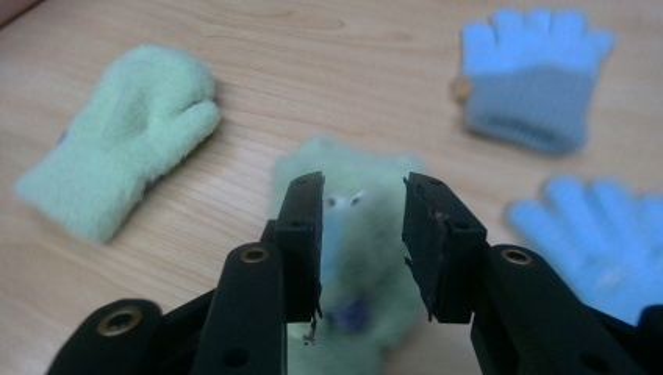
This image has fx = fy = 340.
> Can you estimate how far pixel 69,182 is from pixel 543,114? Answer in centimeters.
23.1
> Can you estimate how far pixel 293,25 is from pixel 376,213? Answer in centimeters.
17.9
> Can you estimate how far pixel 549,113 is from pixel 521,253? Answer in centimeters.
13.1
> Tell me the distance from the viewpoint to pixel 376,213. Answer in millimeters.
130
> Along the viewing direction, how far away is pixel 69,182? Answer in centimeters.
15.8
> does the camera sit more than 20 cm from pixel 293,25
Yes
